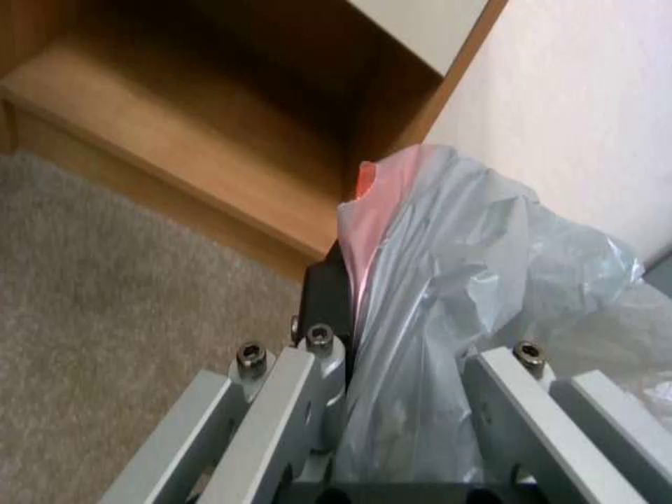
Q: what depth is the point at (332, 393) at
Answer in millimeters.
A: 94 millimeters
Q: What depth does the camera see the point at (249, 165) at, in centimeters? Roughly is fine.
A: 42 centimeters
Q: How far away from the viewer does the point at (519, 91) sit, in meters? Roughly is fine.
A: 0.61 meters
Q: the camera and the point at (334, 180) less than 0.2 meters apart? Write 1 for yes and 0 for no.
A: 0
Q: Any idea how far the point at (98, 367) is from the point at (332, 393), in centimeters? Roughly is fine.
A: 30 centimeters
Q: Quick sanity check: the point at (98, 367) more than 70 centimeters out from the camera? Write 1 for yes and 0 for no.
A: 0
